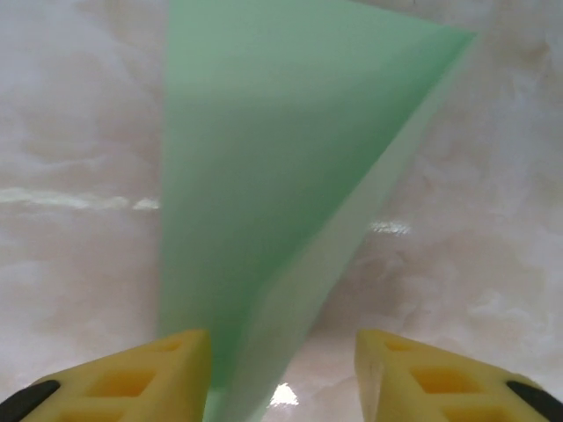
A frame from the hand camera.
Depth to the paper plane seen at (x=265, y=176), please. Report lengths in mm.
106 millimetres
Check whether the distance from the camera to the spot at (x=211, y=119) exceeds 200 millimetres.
no
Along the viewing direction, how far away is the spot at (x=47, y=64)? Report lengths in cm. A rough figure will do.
9 centimetres
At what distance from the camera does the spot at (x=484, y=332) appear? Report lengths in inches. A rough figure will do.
5 inches
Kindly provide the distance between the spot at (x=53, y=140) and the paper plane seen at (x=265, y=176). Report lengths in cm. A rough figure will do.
6 centimetres
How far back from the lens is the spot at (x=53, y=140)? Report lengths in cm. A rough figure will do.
10 centimetres
